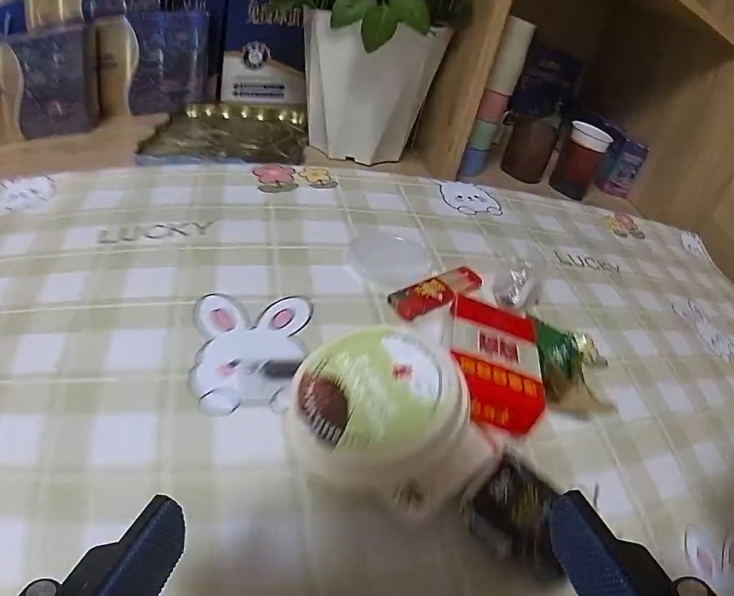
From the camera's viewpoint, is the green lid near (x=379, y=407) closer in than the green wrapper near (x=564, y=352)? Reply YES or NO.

YES

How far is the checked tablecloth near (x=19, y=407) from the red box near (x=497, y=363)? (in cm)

27.0 centimeters

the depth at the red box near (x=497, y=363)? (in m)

0.242 meters

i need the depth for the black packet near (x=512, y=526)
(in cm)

18.1 centimeters

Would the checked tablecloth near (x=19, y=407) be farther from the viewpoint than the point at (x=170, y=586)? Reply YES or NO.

YES

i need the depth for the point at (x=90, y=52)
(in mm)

489 millimeters

